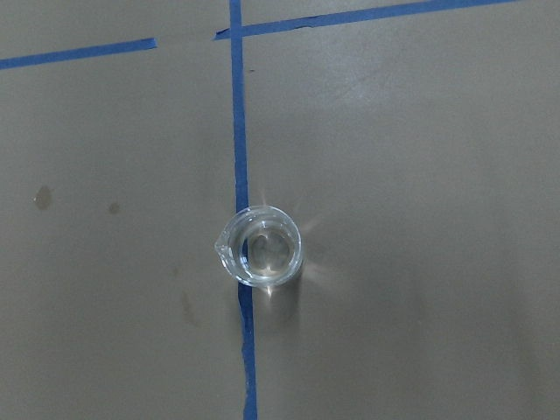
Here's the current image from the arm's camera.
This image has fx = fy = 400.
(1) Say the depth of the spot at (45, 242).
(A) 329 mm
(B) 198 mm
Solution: A
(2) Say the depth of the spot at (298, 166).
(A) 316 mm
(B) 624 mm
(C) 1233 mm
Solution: A
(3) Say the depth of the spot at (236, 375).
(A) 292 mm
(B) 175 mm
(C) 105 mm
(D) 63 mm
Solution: A
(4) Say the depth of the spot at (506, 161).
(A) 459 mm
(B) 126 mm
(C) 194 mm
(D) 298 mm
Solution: D
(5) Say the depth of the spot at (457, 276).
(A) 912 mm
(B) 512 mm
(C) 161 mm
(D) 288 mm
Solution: D
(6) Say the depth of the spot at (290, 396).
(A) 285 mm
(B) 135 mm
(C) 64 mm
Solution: A
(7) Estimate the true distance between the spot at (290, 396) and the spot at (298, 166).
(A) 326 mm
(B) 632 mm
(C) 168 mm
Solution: C
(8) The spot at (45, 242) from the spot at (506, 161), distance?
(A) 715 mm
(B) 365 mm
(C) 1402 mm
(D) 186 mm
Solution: B
